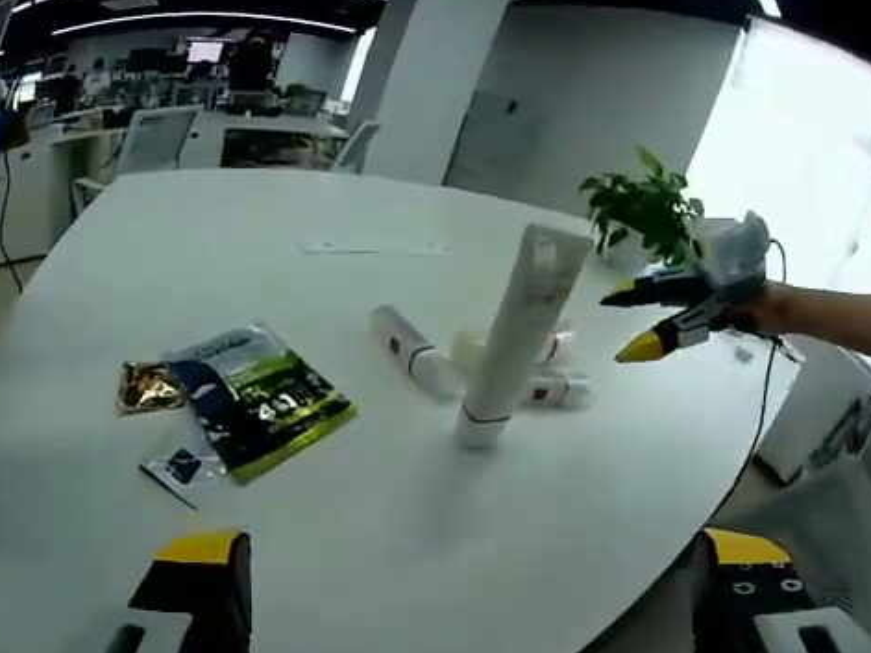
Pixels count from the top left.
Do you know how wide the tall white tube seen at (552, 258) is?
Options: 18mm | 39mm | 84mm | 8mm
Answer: 39mm
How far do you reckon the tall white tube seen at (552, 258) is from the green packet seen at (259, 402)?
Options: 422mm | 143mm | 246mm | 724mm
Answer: 246mm
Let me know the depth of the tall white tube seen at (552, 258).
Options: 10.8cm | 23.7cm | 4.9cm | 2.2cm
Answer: 23.7cm
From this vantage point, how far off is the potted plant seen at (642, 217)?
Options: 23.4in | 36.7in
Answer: 36.7in
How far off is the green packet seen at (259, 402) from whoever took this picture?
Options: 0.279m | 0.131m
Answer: 0.279m
